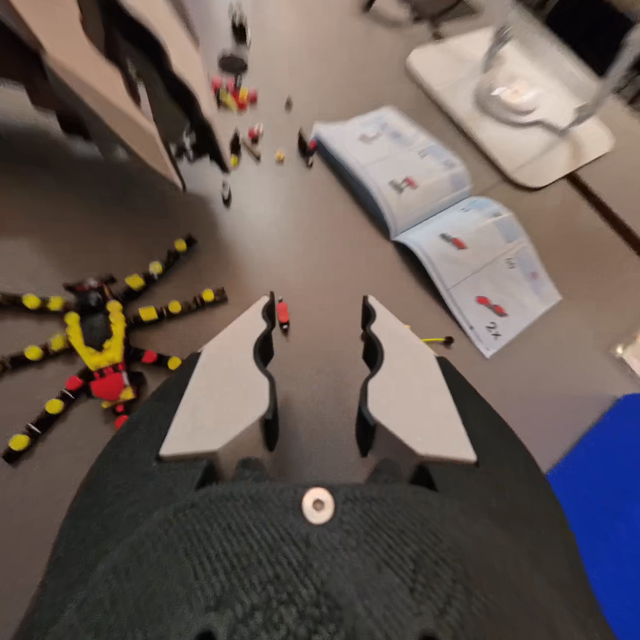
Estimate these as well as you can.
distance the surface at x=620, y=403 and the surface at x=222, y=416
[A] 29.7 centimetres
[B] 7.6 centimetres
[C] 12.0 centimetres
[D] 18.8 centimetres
A
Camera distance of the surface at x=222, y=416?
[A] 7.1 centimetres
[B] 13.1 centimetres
A
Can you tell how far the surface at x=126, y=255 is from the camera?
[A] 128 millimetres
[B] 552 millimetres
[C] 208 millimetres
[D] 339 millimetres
C
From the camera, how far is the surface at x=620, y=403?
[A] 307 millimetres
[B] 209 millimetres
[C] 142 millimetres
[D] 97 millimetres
B
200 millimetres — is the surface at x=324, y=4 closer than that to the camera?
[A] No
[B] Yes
A
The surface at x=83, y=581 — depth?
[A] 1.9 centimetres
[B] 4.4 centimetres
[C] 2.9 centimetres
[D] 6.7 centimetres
B
